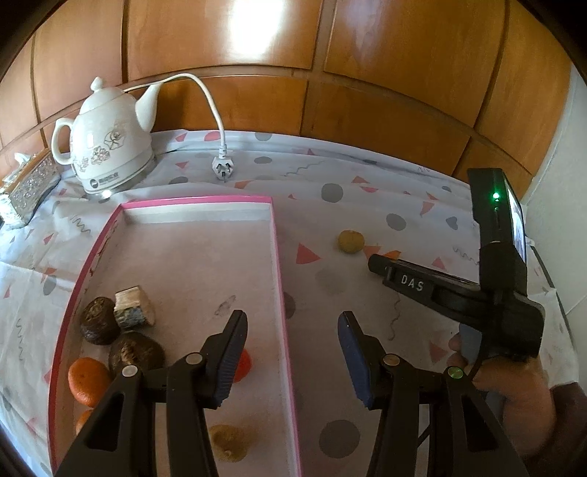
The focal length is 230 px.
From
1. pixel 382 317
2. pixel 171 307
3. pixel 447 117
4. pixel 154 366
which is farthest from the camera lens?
pixel 447 117

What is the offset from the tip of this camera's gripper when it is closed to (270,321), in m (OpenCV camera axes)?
(-0.016, 0.018, 0.043)

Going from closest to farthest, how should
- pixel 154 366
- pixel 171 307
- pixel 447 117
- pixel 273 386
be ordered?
1. pixel 154 366
2. pixel 273 386
3. pixel 171 307
4. pixel 447 117

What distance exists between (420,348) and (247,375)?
157 mm

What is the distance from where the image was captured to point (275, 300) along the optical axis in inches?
7.30

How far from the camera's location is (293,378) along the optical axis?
148mm

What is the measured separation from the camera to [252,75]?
300 millimetres

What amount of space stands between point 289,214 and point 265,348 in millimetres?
161

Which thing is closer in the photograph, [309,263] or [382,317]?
[382,317]

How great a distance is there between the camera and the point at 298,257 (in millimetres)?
224

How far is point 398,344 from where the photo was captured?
176 millimetres

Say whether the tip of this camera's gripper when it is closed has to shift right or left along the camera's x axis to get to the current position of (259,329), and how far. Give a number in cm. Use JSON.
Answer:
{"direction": "left", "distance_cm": 2.5}

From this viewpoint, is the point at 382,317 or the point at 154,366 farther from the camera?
the point at 382,317

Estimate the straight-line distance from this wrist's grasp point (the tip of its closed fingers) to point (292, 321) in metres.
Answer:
0.052

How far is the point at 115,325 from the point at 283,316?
13.6cm

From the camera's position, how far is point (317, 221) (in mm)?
265

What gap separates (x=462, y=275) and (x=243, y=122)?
1.484 feet

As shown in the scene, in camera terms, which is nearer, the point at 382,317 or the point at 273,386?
the point at 273,386

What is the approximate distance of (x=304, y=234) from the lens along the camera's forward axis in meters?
0.248

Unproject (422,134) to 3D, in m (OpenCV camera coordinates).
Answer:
(0.280, -0.258, 0.368)

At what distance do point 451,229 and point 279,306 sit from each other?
1.090 feet

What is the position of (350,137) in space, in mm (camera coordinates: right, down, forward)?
(118, -235, 392)

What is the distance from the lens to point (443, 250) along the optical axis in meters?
0.277

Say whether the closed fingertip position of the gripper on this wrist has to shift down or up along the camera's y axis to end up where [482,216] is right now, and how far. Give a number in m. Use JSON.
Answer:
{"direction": "up", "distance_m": 0.058}

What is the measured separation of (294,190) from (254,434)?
27.7 cm

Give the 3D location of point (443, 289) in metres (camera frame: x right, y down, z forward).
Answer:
(0.086, 0.019, 0.106)

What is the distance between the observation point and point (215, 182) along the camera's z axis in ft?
0.977
